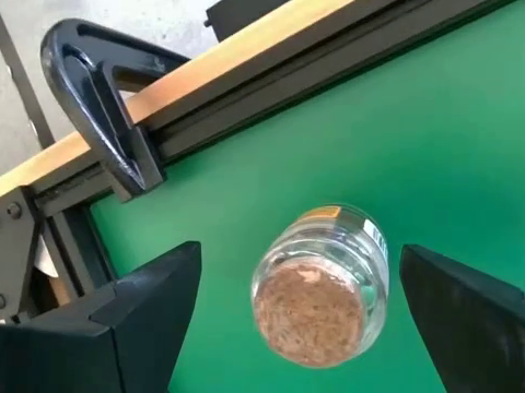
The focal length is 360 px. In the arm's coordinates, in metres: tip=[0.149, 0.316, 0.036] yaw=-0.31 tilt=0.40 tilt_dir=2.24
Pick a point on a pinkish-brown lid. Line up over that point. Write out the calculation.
Pinkish-brown lid: pixel (322, 297)
Where the gripper would land: (295, 262)
Error right in the picture: about 0.012 m
Error up in the picture: about -0.004 m
Picture right, in the arm's axes = (cos(yaw), sin(yaw)) = (cos(-0.31), sin(-0.31)) = (0.952, -0.305)
Picture up, in the arm's axes = (-sin(yaw), cos(yaw)) = (0.305, 0.952)
Move = error right * picture right + error up * picture up = 0.012 * (0.952, -0.305) + (-0.004) * (0.305, 0.952) = (0.010, -0.007) m
Goal = tip + move = (0.149, 0.316) + (0.010, -0.007) = (0.159, 0.309) m
Distance to move = sqrt(0.010^2 + (-0.007)^2) = 0.012 m
Lined up before moving (within 0.02 m)? 0.012 < 0.02, so yes
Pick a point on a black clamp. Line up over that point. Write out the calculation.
Black clamp: pixel (104, 114)
Where the gripper would land: (295, 262)
Error right in the picture: about -0.085 m
Error up in the picture: about 0.050 m
Picture right, in the arm's axes = (cos(yaw), sin(yaw)) = (cos(-0.31), sin(-0.31)) = (0.952, -0.305)
Picture up, in the arm's axes = (-sin(yaw), cos(yaw)) = (0.305, 0.952)
Move = error right * picture right + error up * picture up = -0.085 * (0.952, -0.305) + 0.050 * (0.305, 0.952) = (-0.066, 0.074) m
Goal = tip + move = (0.149, 0.316) + (-0.066, 0.074) = (0.083, 0.390) m
Distance to move = sqrt((-0.066)^2 + 0.074^2) = 0.099 m
Lined up before moving (within 0.02 m)? 0.099 >= 0.02, so no
